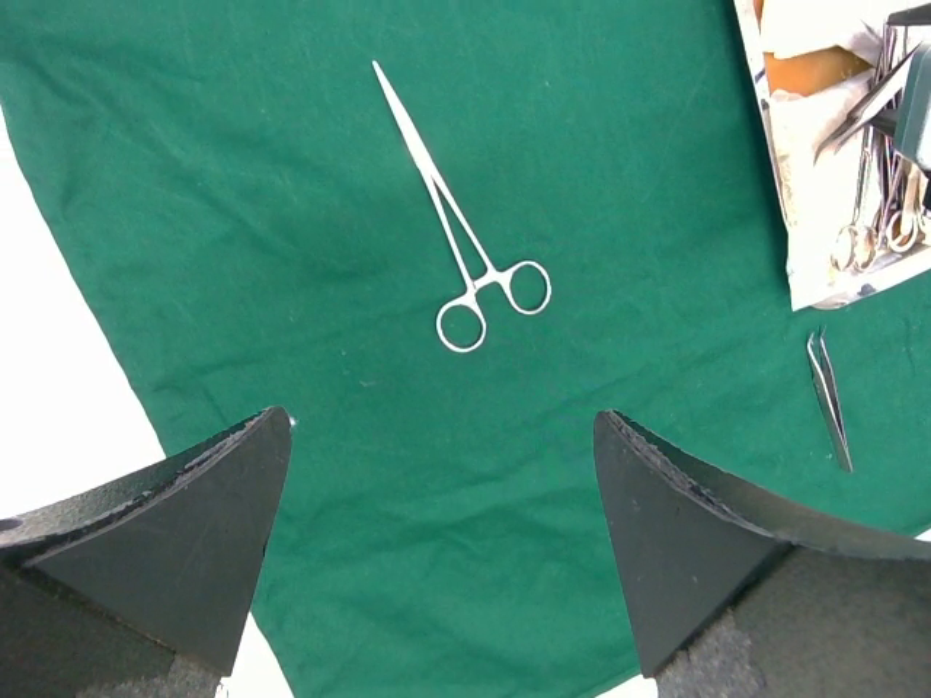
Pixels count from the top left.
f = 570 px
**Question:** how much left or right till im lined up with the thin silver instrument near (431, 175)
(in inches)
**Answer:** It's 0.6 in left.

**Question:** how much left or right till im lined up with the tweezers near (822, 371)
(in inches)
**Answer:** It's 9.9 in right.

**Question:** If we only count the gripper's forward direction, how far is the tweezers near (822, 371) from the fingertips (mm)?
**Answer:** Roughly 162 mm ahead of the tips.

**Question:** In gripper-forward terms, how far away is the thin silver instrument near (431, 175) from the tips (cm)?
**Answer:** 18.6 cm ahead.

